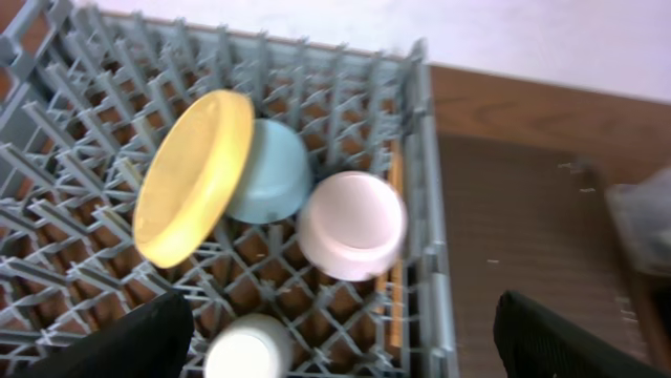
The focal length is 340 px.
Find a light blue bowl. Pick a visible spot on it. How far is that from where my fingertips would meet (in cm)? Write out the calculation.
Where the fingertips would meet: pixel (334, 310), depth ~ 9.5 cm
Light blue bowl: pixel (274, 188), depth ~ 34.1 cm
Forward = object depth - fingertip depth = 34.1 - 9.5 = 24.6 cm
Right of the fingertips ~ -6.3 cm
Down from the fingertips ~ -3.5 cm
Distance = sqrt(forward**2 + right**2 + down**2) = sqrt(24.6**2 + (-6.3)**2 + (-3.5)**2) = 25.6 cm
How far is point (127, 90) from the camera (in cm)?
46.3
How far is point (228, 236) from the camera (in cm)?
37.9
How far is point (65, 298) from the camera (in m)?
0.332
